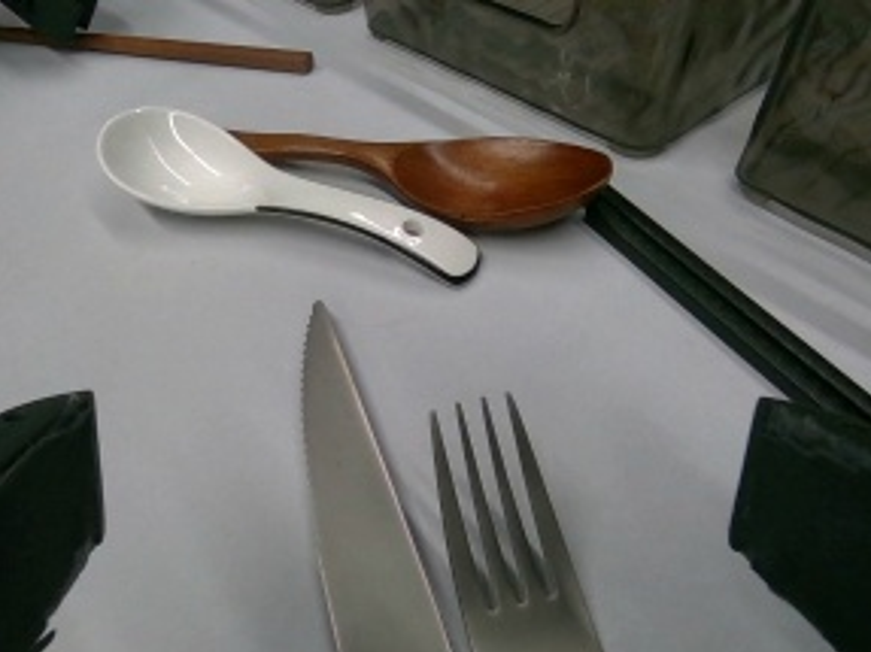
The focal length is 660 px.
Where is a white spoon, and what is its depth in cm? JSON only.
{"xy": [171, 159], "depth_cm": 22.4}
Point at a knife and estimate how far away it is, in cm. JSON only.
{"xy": [386, 626], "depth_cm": 12.7}
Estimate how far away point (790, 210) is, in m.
0.185
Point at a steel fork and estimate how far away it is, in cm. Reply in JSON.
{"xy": [535, 641], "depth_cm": 12.3}
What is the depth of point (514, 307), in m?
0.178
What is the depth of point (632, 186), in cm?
20.4
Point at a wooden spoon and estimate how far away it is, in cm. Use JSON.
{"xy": [493, 183], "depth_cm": 19.2}
